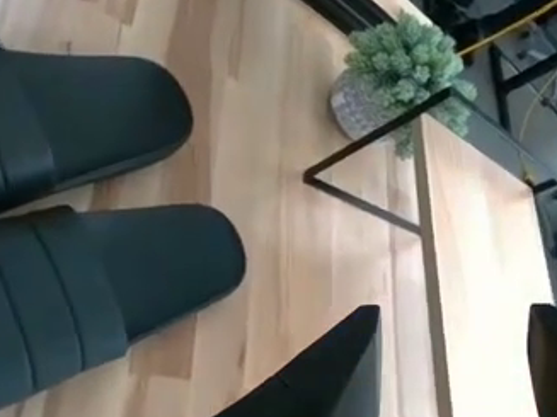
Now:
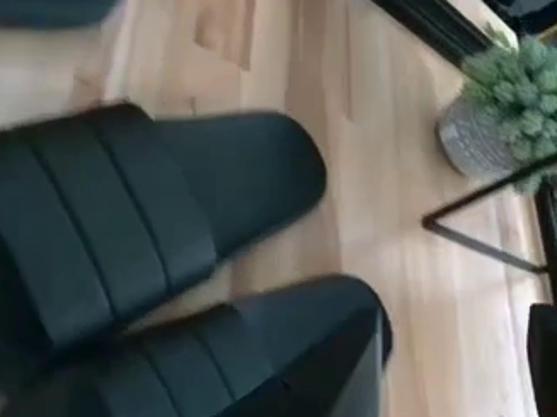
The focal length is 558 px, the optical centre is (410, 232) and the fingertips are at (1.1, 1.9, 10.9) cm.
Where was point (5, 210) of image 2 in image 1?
out of view
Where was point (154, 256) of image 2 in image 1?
out of view
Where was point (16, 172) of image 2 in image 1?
out of view
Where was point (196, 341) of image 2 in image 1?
[31, 232]
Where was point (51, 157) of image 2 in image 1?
out of view
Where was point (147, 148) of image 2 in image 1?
out of view
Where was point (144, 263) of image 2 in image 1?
out of view
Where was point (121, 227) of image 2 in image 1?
out of view
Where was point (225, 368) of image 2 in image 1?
[56, 258]
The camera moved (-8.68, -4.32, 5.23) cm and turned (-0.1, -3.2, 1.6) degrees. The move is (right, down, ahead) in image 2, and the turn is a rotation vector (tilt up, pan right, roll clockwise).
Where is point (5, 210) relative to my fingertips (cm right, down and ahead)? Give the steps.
In image 1: out of view, so can't triangulate
Estimated depth ~ 20.5 cm
Right of the camera ~ -15.1 cm
Down from the camera ~ -0.8 cm
Offset = (right, down, depth) - fingertips = (-15.1, -0.8, 20.5) - (1.1, 1.9, 10.9) = (-16.2, -2.7, 9.6) cm
Would closing now pinch that exact spot? no
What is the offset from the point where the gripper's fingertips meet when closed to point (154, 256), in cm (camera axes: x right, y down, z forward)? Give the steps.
In image 1: out of view, so can't triangulate
Estimated depth ~ 23.4 cm
Right of the camera = (x - centre x) * depth / focal length = (154 - 410) * 23.4 / 558 = -10.7 cm
Down from the camera = (y - centre y) * depth / focal length = (256 - 232) * 23.4 / 558 = 1.0 cm
Offset = (right, down, depth) - fingertips = (-10.7, 1.0, 23.4) - (1.1, 1.9, 10.9) = (-11.8, -0.9, 12.5) cm
Would closing now pinch that exact spot? no
